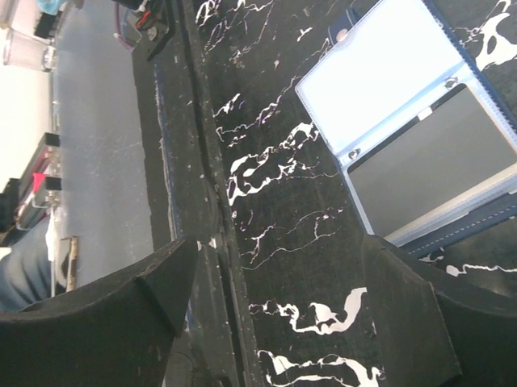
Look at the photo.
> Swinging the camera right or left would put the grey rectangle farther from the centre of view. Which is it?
left
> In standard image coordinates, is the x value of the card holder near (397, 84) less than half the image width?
no
